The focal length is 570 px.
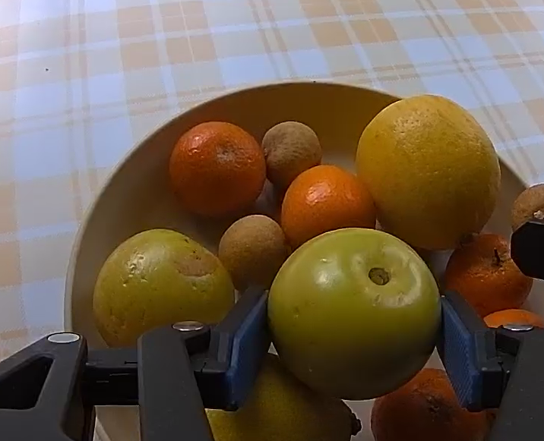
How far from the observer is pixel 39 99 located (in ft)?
0.841

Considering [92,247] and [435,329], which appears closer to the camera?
[435,329]

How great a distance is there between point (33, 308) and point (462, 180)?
172 millimetres

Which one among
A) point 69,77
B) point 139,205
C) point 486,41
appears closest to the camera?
point 139,205

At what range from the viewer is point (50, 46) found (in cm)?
27.4

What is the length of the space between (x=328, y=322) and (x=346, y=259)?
0.051 feet

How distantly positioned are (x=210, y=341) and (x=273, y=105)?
0.487ft

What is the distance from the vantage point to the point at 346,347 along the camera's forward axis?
4.98 inches

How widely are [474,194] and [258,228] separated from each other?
82 millimetres

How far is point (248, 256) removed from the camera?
203mm

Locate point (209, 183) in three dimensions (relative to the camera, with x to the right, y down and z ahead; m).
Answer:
(-0.023, -0.014, 0.211)

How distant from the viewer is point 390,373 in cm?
12.9

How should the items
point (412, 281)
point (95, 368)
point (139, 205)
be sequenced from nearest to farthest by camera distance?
point (95, 368) → point (412, 281) → point (139, 205)

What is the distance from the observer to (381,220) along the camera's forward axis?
0.214 meters

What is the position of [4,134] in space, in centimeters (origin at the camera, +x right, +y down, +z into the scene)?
(-12.7, -3.7, 24.4)

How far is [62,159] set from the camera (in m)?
0.242

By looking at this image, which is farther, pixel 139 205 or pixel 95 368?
pixel 139 205

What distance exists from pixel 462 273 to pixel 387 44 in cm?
15.0

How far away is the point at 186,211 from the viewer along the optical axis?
0.743ft

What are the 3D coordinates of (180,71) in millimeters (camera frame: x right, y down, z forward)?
(-47, -73, 275)

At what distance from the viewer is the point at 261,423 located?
0.435 feet

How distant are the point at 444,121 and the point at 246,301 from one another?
4.60 inches

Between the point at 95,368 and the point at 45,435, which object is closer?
the point at 45,435
